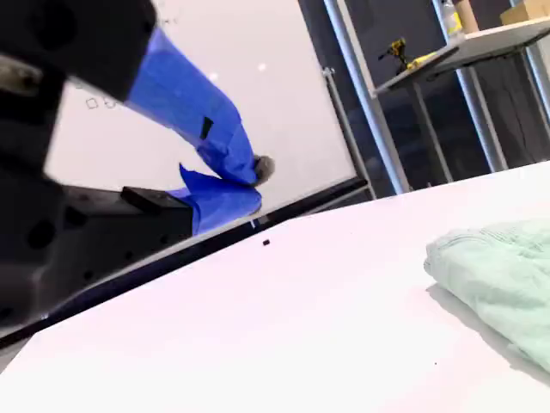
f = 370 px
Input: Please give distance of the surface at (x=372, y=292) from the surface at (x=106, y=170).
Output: 91.7 cm
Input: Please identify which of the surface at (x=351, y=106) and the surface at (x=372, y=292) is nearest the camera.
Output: The surface at (x=372, y=292)
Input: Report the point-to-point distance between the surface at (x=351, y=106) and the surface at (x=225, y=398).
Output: 194.2 cm
